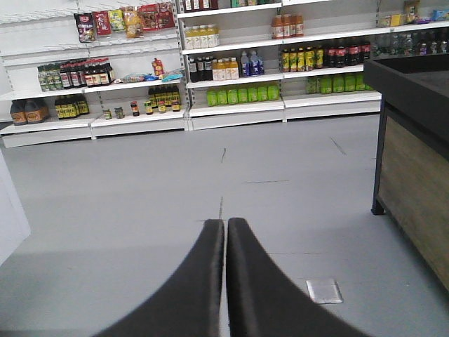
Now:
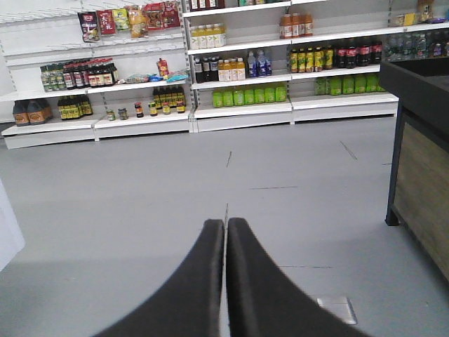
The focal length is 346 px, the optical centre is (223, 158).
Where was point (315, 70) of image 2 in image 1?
[306, 69]
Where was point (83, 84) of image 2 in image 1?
[80, 84]
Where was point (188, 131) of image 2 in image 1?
[183, 129]
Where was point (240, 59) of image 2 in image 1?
[233, 59]
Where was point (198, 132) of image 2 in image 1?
[193, 130]
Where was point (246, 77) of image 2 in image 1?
[239, 76]
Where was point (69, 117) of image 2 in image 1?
[66, 116]
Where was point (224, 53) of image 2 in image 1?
[217, 53]
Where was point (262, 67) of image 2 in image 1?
[255, 67]
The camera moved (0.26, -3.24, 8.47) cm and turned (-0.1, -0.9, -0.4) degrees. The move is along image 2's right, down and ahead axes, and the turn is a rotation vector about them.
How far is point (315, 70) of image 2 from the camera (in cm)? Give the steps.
Match in image 1: (306, 69)
Lens distortion: small
Corrected for the turn = (306, 69) rotated by (0.1, 0.9, 0.4) degrees = (312, 69)
Disparity in x = 312 - 315 = -3 px, too small to triangulate
Depth ~ 302.2 cm
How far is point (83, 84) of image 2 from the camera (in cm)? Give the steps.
Match in image 1: (80, 84)
Lens distortion: small
Corrected for the turn = (80, 84) rotated by (0.1, 0.9, 0.4) degrees = (87, 83)
Disparity in x = 87 - 83 = 4 px, too small to triangulate
Depth ~ 320.1 cm
